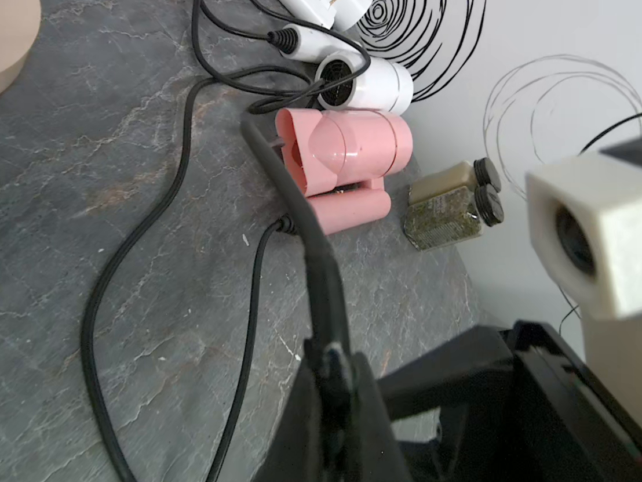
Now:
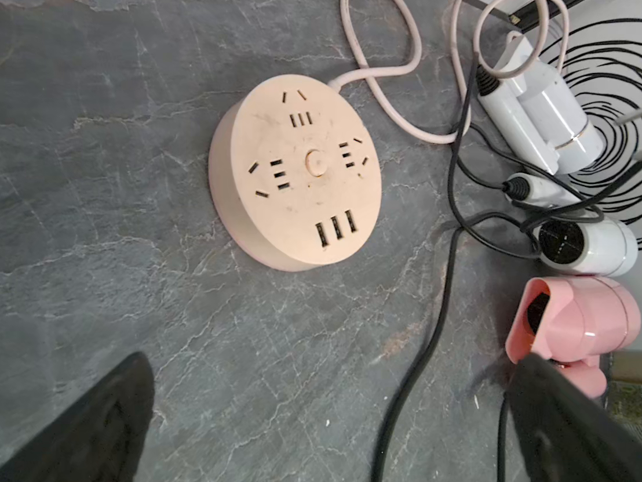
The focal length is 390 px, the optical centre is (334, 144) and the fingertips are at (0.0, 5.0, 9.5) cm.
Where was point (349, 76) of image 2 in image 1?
out of view
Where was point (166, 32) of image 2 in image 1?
out of view
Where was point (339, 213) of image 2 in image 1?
out of view
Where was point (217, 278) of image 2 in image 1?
out of view
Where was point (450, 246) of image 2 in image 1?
[201, 96]
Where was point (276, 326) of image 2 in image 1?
out of view
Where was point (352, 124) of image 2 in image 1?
out of view
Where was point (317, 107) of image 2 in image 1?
out of view
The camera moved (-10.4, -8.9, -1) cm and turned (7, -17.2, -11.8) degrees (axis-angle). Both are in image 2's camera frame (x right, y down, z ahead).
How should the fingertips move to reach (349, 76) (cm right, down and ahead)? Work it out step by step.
In image 1: out of view, so can't triangulate
Estimated depth ≈ 29.4 cm
Right of the camera ≈ 1.1 cm
Down from the camera ≈ -4.8 cm
From the fingertips = (right, down, depth) − fingertips = (1.1, -4.8, 29.4) − (0.0, 5.0, 9.5) = (1.1, -9.8, 19.9) cm
Would closing now pinch that exact spot? no
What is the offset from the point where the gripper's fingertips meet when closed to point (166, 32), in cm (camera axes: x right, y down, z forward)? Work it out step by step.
In image 1: out of view, so can't triangulate
Estimated depth ≈ 22.7 cm
Right of the camera ≈ -9.8 cm
Down from the camera ≈ -6.1 cm
From the fingertips = (right, down, depth) − fingertips = (-9.8, -6.1, 22.7) − (0.0, 5.0, 9.5) = (-9.8, -11.1, 13.2) cm
Would closing now pinch that exact spot? no
